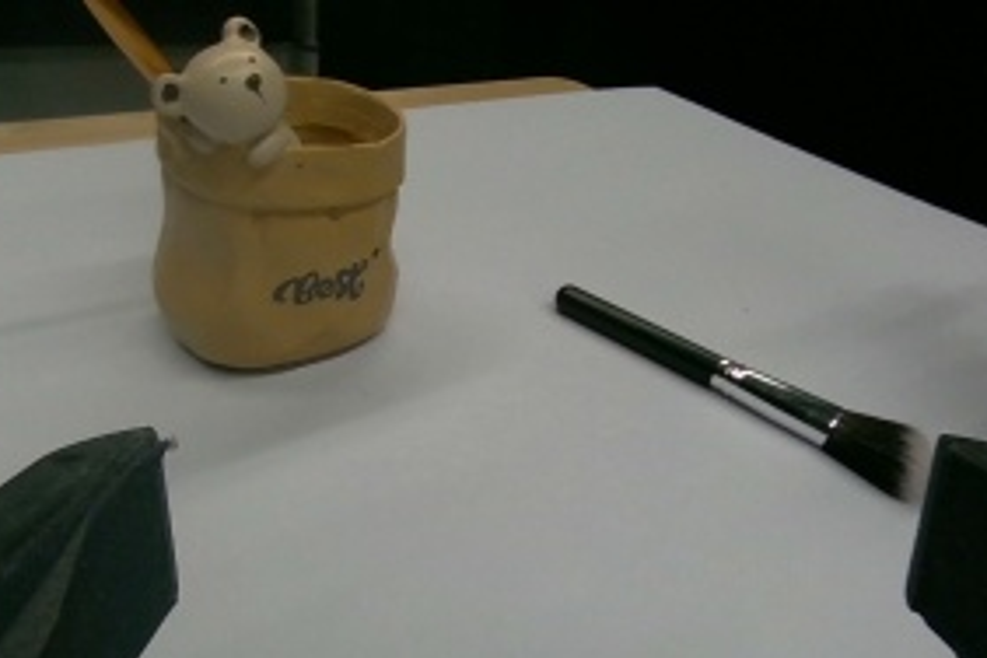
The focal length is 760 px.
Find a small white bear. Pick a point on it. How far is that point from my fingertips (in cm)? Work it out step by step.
Where the fingertips would meet: at (531, 472), depth ≈ 11.4 cm
Small white bear: at (225, 96), depth ≈ 19.6 cm
Forward = object depth - fingertip depth = 19.6 - 11.4 = 8.2 cm
Right of the fingertips ≈ -7.2 cm
Down from the fingertips ≈ -9.2 cm
Straight-line distance = √(forward² + right² + down²) = √(8.2² + (-7.2)² + (-9.2)²) = 14.3 cm
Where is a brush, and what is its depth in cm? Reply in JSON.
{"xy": [869, 446], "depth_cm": 25.5}
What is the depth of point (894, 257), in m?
0.422
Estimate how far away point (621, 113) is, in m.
0.567
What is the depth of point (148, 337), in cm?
26.6
